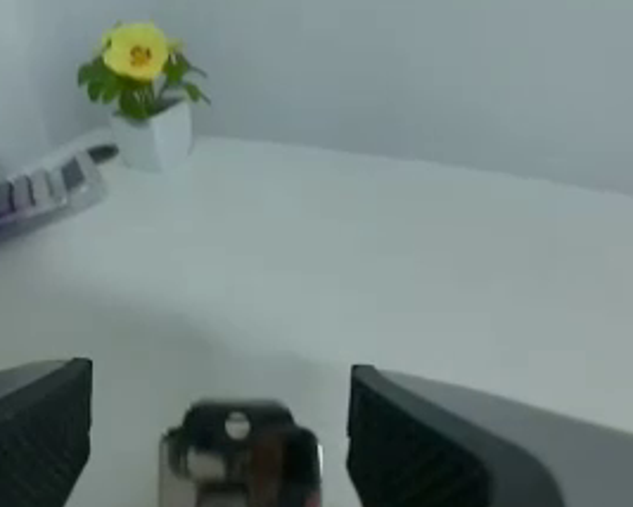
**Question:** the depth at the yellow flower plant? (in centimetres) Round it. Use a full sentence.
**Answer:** Measured from the camera, the yellow flower plant is 25 centimeters away.

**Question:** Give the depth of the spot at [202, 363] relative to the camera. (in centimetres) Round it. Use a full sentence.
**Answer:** The distance between the lens and the spot at [202, 363] is 19 centimeters.

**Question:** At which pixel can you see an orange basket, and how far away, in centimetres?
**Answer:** The camera can't see the orange basket from here.

